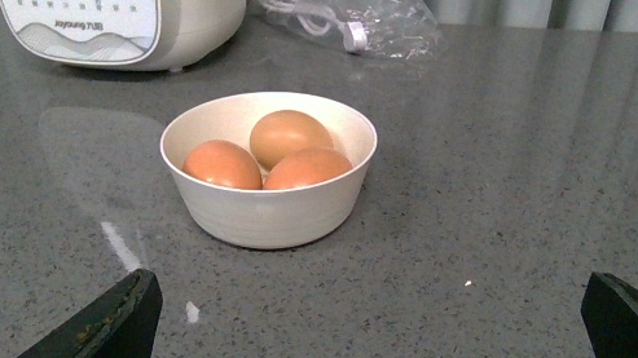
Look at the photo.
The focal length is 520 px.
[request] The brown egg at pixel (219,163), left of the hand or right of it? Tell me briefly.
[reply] Pretty sure it's left.
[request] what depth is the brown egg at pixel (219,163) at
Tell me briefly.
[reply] Around 270 mm.
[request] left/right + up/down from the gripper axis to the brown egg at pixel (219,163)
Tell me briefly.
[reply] It's 61 mm to the left and 62 mm down.
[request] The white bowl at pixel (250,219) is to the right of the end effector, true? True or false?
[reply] False.
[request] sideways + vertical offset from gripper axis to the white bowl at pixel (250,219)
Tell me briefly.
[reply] Go 42 mm to the left and 76 mm down.
